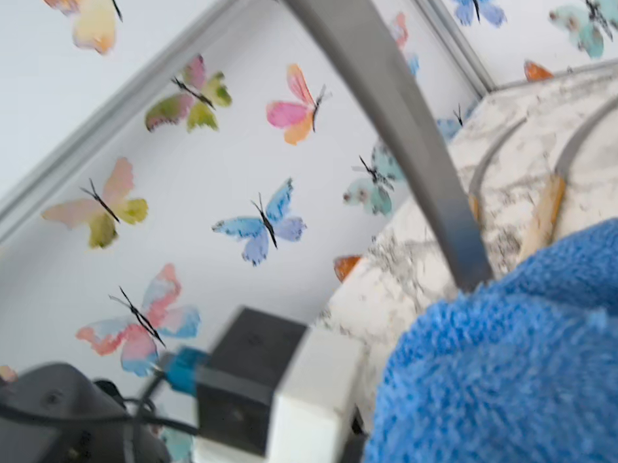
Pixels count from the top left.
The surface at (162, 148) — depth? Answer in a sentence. The picture puts the surface at (162, 148) at a depth of 68.4 centimetres.
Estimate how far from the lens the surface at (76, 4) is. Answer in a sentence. The surface at (76, 4) is at a depth of 63.7 centimetres.
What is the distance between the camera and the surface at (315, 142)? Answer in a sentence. The surface at (315, 142) lies at roughly 74.1 centimetres from the camera.
